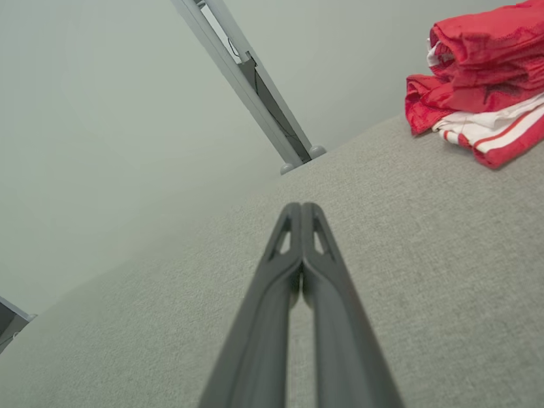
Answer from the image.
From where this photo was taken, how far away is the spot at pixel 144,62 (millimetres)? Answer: 718
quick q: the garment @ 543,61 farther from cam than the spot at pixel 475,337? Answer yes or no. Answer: yes
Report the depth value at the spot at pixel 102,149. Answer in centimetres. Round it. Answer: 83
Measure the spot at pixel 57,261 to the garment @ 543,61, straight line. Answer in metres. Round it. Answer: 1.23
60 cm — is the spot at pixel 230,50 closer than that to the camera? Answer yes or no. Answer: no
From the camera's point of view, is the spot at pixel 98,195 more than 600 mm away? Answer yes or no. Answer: yes
